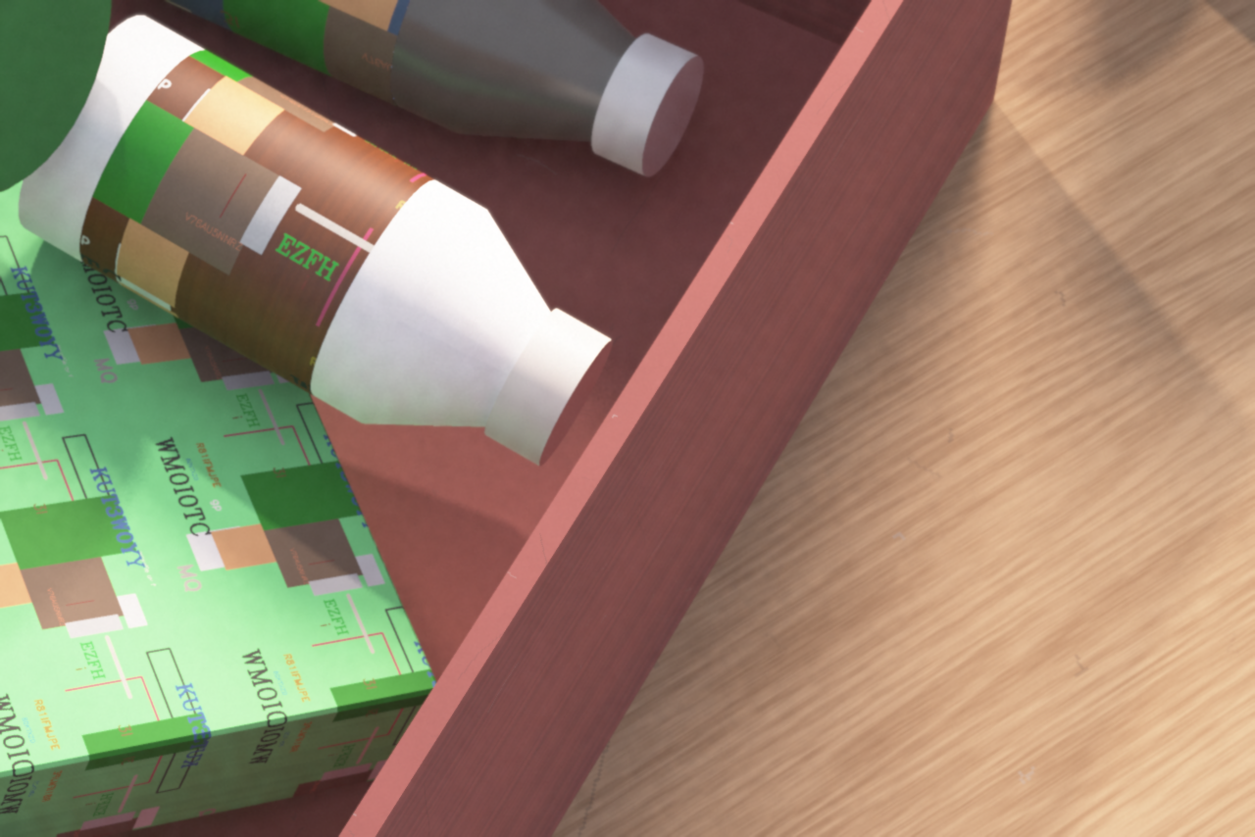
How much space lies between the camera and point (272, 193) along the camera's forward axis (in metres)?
0.645

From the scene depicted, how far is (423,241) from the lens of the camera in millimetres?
645

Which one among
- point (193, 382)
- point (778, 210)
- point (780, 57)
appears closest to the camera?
point (778, 210)

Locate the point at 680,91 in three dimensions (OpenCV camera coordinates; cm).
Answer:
(1.2, -7.4, 73.2)

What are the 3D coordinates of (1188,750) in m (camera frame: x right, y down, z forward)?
(0.120, 0.071, 0.685)

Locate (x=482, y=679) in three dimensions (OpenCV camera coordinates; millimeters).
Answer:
(-25, 46, 563)

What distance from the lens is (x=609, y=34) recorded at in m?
0.730

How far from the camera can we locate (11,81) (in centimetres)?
61.8

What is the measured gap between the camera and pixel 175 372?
0.676 metres

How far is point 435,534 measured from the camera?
0.706 metres

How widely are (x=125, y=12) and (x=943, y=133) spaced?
202 millimetres

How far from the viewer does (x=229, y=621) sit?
642 mm

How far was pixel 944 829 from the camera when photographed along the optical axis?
675 millimetres

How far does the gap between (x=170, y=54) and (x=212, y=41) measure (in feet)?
0.385

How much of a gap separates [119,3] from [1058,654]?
277 millimetres

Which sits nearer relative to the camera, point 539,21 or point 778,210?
point 778,210

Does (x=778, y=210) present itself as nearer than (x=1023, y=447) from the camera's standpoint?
Yes

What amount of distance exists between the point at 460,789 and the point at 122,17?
0.889 feet

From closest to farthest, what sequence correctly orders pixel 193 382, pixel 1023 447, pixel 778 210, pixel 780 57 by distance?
pixel 778 210
pixel 193 382
pixel 1023 447
pixel 780 57

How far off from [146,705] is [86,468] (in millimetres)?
56

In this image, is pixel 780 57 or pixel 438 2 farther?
pixel 780 57

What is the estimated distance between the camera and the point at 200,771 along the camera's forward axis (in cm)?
63.6

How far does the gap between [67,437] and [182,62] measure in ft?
0.263
